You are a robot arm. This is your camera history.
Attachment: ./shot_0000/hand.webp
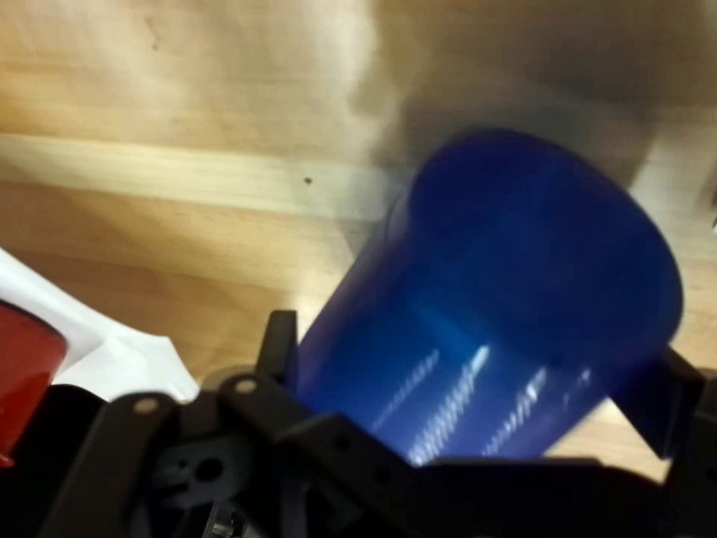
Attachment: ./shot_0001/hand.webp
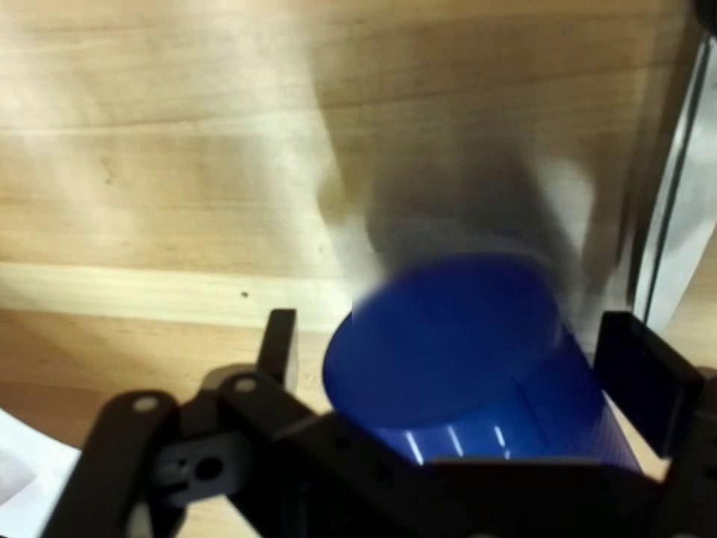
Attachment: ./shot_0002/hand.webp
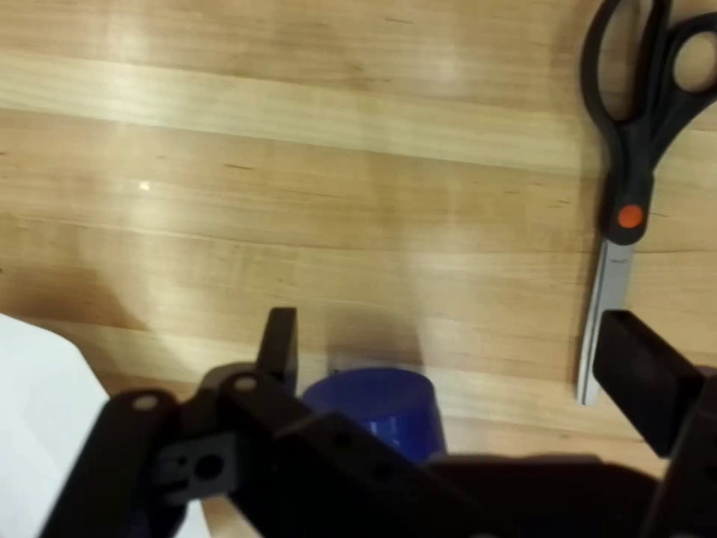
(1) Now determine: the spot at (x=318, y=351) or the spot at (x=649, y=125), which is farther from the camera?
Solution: spot at (x=318, y=351)
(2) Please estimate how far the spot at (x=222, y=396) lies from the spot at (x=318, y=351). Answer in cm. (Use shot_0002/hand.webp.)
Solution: 17.4
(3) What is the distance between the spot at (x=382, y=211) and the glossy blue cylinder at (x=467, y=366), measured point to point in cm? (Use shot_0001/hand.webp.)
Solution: 5.2
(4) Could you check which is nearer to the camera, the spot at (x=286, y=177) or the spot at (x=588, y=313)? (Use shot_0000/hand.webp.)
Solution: spot at (x=588, y=313)
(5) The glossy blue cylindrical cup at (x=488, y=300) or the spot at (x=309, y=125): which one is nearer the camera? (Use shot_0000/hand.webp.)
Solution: glossy blue cylindrical cup at (x=488, y=300)
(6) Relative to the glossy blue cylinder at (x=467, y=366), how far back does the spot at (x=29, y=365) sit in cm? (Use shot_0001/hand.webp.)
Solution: 11.8
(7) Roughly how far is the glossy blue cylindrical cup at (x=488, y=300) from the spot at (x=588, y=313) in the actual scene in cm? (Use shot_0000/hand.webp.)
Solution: 2.0
